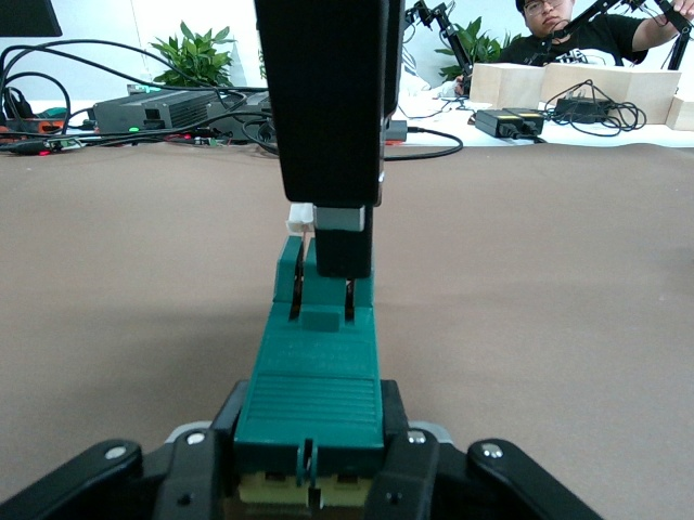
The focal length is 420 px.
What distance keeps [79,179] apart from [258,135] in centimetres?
23.0

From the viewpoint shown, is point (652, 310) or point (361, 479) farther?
point (652, 310)

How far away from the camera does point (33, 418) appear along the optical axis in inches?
6.49

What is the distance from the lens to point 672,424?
15.9cm

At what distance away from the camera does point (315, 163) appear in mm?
119

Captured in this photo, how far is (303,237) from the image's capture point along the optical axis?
0.19 meters

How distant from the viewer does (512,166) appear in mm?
493

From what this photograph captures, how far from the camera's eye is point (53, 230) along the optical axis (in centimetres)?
33.3

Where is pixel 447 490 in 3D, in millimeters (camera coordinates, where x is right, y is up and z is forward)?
(25, -58, 107)

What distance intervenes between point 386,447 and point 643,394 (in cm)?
12.3

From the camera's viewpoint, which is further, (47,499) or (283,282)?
(283,282)

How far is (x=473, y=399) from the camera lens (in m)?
0.17

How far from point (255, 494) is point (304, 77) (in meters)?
0.11

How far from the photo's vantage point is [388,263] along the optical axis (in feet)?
0.91

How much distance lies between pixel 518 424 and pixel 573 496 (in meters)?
0.07

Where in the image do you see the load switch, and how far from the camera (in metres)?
(315,374), 0.137 metres

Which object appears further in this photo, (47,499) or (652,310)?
(652,310)

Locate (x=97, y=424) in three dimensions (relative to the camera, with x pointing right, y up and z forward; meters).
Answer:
(-0.099, -0.062, 0.162)
